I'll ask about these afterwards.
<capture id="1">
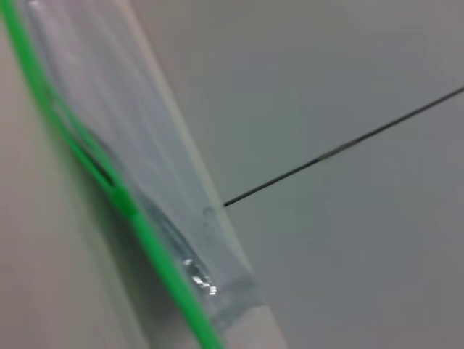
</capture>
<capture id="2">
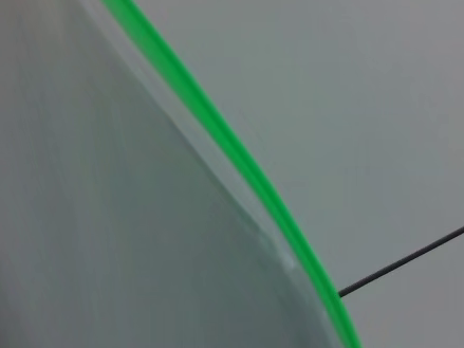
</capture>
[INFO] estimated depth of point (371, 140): 43.4cm
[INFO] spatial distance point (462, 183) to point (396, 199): 4.3cm
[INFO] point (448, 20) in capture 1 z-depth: 43.5cm
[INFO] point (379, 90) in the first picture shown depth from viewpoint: 43.5cm
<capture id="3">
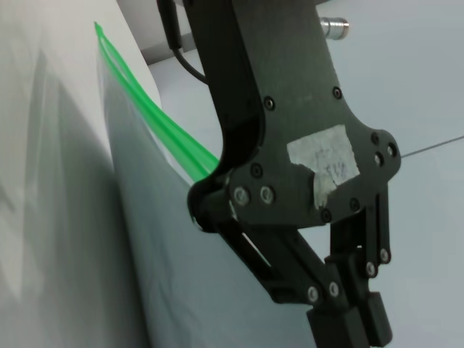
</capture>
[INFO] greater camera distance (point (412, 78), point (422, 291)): Point (412, 78)
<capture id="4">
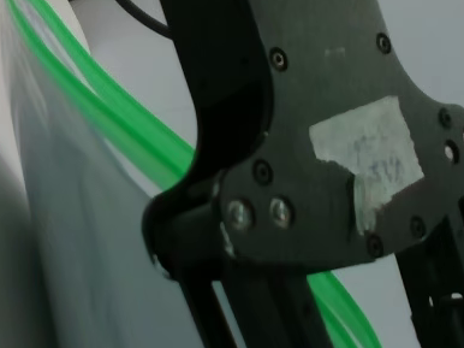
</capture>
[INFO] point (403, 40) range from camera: 62.1cm
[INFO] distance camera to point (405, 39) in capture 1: 43.8cm
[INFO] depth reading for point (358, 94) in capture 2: 44.3cm
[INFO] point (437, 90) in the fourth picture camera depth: 58.4cm
